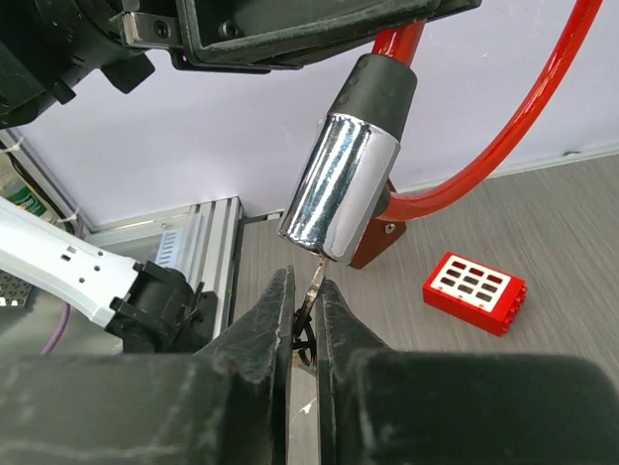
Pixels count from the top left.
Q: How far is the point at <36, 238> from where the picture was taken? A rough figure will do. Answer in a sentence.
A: From the viewpoint of this photo, the point at <36, 238> is 411 mm away.
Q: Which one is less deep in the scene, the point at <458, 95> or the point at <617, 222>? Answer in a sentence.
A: Out of the point at <458, 95> and the point at <617, 222>, closest to the camera is the point at <617, 222>.
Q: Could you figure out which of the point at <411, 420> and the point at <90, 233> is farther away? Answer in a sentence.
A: Comparing the point at <90, 233> and the point at <411, 420>, the more distant object is the point at <90, 233>.
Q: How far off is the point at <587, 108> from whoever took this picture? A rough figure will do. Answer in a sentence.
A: From the viewpoint of this photo, the point at <587, 108> is 661 mm away.
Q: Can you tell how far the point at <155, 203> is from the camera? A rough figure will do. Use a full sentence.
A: The distance from the camera to the point at <155, 203> comes out to 776 mm.
